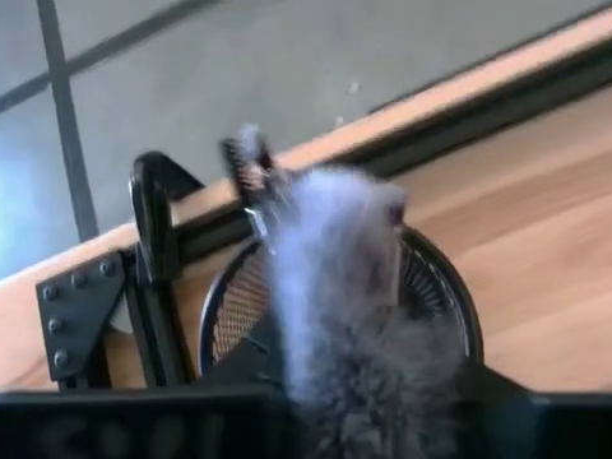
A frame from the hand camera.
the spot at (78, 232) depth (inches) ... 49.6
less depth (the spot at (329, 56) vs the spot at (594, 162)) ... spot at (594, 162)
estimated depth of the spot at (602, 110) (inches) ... 8.6
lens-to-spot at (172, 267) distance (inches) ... 9.1
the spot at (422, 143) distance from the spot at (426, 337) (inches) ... 6.6
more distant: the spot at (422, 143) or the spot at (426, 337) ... spot at (422, 143)
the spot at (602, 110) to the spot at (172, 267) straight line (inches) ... 9.6
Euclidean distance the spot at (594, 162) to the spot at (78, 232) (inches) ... 53.3
